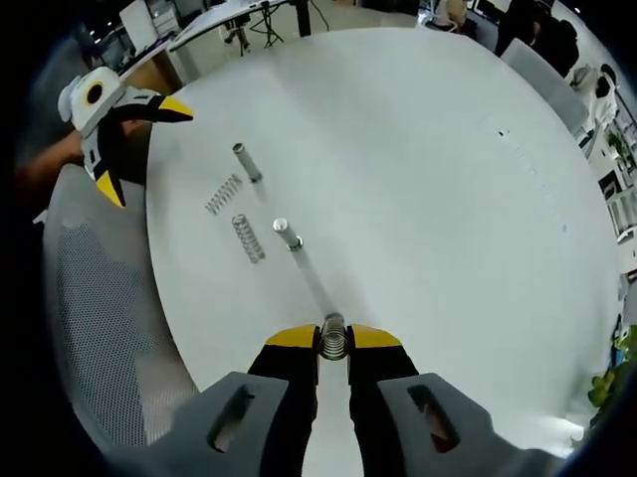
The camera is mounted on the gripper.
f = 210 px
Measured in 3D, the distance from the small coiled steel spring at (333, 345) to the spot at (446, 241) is 16.6 cm.
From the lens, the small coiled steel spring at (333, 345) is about 10.2 cm away.
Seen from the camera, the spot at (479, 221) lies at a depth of 20.5 cm.
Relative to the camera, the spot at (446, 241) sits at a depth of 20.0 cm.
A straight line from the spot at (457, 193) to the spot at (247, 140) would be 27.9 cm long.
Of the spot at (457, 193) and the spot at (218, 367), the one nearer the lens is the spot at (218, 367).
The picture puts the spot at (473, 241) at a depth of 19.8 cm.
